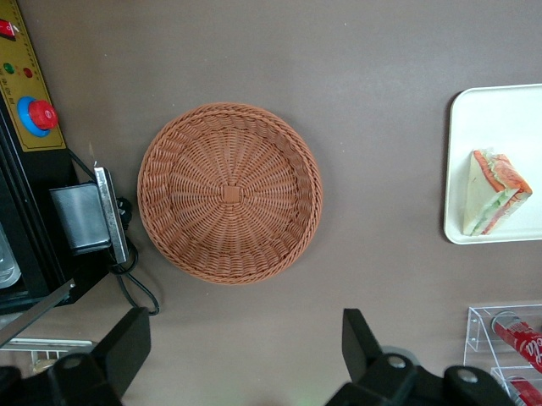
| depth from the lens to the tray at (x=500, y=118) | 21.2 inches |
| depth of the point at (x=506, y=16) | 19.9 inches |
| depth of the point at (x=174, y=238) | 21.9 inches |
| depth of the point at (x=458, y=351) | 25.4 inches |
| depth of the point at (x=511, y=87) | 20.6 inches |
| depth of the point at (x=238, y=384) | 26.3 inches |
